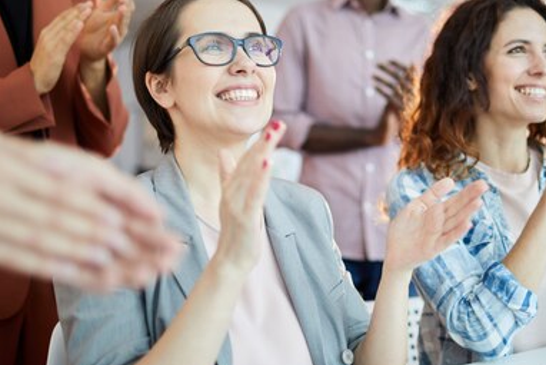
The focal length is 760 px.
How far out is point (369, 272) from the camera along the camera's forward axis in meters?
2.60

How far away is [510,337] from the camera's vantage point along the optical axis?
1509 millimetres

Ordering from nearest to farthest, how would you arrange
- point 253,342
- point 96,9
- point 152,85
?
point 253,342, point 152,85, point 96,9

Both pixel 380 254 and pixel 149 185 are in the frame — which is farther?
pixel 380 254

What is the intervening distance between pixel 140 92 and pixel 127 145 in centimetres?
786

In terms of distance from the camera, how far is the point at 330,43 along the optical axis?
2811 millimetres

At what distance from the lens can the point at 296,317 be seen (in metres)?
1.35

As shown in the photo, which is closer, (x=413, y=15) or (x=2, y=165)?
(x=2, y=165)

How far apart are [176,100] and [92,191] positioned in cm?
97

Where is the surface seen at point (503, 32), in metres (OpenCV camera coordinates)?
(0.59, -0.39, 1.92)

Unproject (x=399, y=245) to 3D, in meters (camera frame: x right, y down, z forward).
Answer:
(0.23, 0.11, 1.35)

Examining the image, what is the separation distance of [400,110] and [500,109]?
660 mm

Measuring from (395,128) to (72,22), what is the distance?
48.8 inches

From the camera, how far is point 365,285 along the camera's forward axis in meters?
2.61

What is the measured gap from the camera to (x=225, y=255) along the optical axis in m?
1.03

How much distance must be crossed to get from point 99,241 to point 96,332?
0.65 meters

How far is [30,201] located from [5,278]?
4.04 feet

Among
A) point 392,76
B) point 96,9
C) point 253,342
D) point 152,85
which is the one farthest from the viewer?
point 392,76

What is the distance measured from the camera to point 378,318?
1368 millimetres

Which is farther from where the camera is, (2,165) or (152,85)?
(152,85)

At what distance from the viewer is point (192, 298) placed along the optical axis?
1061 millimetres

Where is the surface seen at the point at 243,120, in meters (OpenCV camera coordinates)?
(-0.05, -0.12, 1.45)

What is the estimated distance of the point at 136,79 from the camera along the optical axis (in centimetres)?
159
